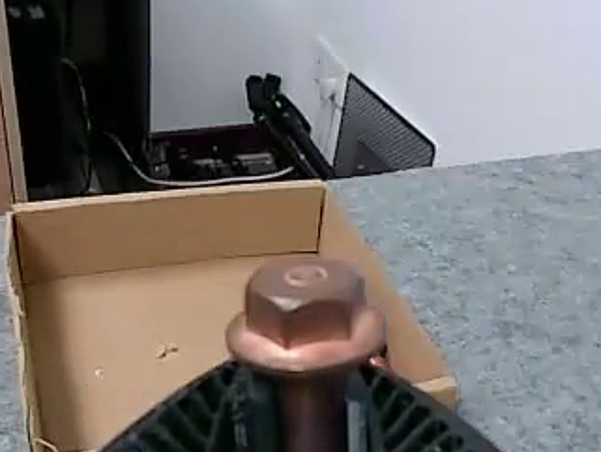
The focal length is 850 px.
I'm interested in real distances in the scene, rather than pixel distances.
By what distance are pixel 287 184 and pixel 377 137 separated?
0.999m

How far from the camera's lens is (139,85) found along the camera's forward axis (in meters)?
1.694

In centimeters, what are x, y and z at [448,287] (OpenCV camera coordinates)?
(7.9, 3.3, 44.8)

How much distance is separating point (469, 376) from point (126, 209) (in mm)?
180

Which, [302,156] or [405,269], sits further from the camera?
[302,156]

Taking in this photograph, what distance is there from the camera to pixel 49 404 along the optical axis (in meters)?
0.361

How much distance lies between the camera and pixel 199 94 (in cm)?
175.6

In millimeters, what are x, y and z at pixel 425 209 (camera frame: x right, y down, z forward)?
(76, -10, 513)

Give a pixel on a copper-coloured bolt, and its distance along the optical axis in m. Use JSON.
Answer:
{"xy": [302, 323], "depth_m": 0.119}

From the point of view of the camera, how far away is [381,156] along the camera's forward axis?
1.410 m

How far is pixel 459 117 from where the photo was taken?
1.186 metres

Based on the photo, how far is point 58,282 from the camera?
16.60 inches

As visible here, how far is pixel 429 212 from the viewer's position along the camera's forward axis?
0.509 m

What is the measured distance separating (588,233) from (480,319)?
111 millimetres

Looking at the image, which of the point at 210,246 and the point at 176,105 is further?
the point at 176,105

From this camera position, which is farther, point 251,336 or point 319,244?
point 319,244

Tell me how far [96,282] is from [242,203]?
0.081m

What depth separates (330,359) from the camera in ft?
0.392
